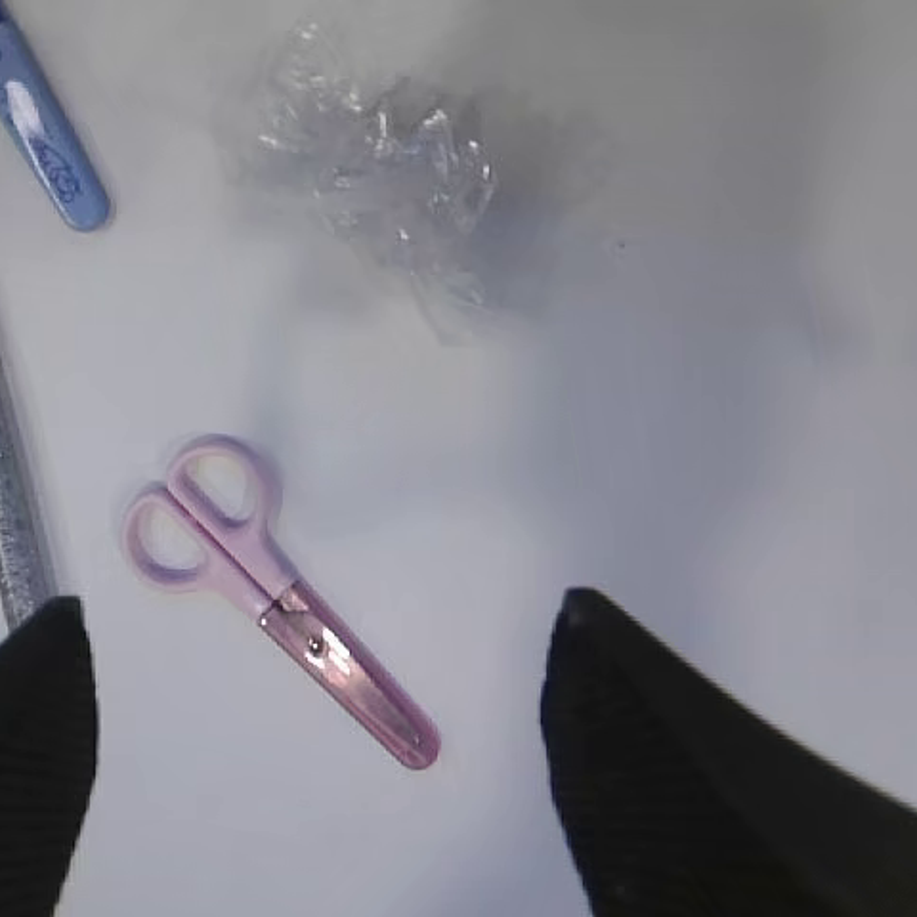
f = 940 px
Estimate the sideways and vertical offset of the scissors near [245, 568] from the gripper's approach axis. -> Left by 19 millimetres, down by 90 millimetres
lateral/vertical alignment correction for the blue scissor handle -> Left by 92 millimetres, up by 54 millimetres
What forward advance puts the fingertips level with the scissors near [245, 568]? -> 150 millimetres
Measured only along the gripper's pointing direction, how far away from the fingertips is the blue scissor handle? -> 216 millimetres
